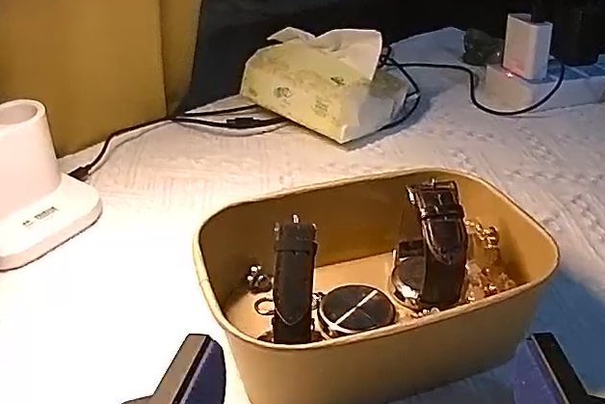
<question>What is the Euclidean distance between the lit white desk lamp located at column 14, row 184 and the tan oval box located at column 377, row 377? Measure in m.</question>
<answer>About 0.280 metres.</answer>
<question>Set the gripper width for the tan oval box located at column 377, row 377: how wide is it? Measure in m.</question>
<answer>0.173 metres, roughly.</answer>
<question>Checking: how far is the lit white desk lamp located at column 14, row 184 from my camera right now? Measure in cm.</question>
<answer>Around 35.1 centimetres.</answer>
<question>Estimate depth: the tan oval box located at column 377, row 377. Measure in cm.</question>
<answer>Maybe 24.0 centimetres.</answer>
